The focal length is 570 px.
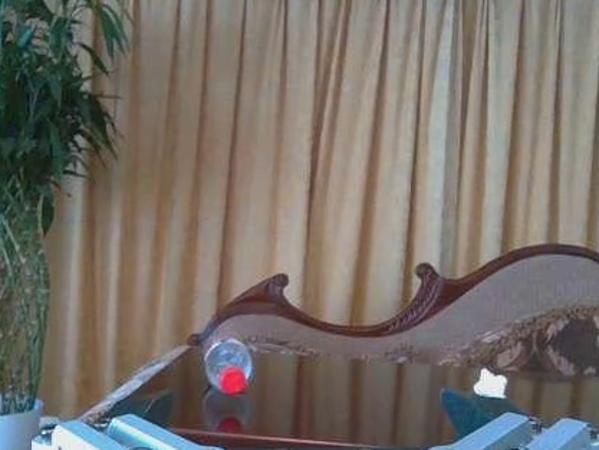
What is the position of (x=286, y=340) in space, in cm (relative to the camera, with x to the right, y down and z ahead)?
(-4.8, 42.2, 204.7)

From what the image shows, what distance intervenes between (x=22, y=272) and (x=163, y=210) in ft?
2.660

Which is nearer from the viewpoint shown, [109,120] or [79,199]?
[109,120]

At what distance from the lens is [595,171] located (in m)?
2.748

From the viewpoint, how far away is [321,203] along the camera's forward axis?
2.748 metres

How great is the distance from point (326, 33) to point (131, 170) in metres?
1.138

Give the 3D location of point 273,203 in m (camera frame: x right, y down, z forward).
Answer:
(-0.125, -0.100, 2.732)

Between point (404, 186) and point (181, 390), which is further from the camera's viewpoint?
point (404, 186)

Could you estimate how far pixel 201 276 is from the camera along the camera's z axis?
271.8 centimetres

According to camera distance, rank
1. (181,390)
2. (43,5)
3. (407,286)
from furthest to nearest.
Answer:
1. (407,286)
2. (43,5)
3. (181,390)

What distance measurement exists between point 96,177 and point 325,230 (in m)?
1.134

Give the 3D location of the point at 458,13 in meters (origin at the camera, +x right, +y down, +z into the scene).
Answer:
(0.749, -0.990, 2.761)

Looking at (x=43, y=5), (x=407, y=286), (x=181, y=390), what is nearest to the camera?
(x=181, y=390)

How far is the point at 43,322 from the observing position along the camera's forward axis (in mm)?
2140

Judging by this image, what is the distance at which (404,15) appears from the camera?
9.082 ft

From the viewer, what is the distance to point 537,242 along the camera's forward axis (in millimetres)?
2708

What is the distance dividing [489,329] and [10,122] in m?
1.861

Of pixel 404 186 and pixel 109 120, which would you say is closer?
pixel 109 120

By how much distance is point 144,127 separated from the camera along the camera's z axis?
8.994 ft

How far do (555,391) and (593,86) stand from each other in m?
2.339

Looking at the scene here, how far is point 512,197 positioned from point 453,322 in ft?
2.994

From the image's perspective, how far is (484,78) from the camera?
2.763 m

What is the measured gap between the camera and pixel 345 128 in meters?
2.754
